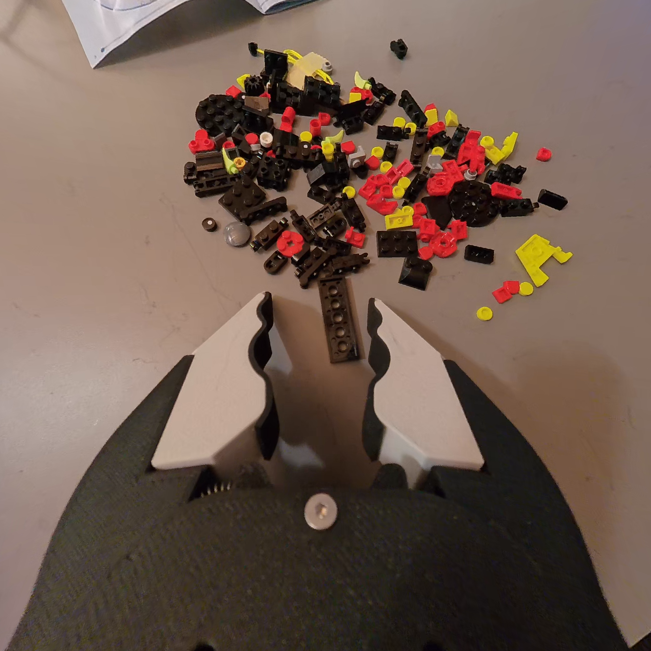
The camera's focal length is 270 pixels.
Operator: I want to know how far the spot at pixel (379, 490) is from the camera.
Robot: 0.054 meters
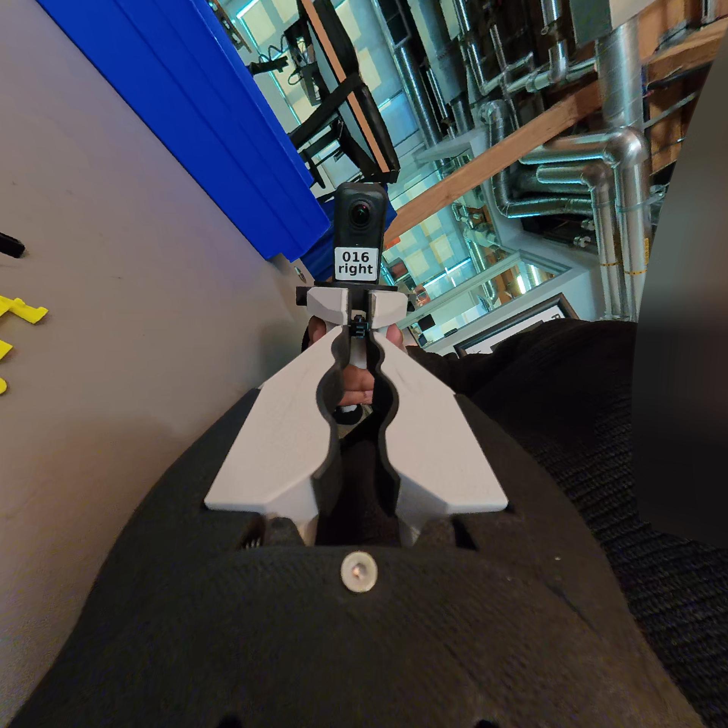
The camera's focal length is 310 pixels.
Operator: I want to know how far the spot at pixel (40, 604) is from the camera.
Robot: 0.089 meters
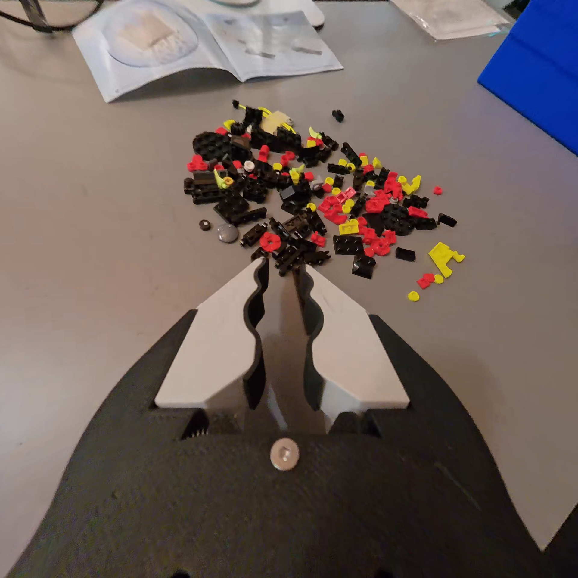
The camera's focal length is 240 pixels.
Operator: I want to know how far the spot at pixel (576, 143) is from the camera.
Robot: 0.311 meters
